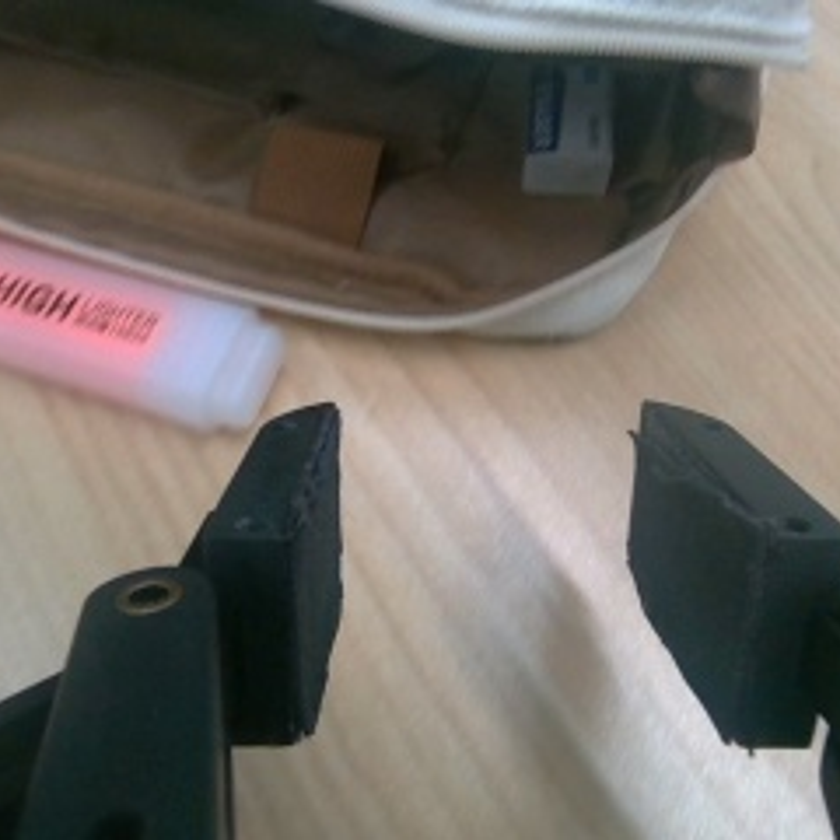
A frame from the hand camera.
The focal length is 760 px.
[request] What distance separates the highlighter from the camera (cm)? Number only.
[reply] 14
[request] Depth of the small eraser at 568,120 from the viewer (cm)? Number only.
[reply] 16
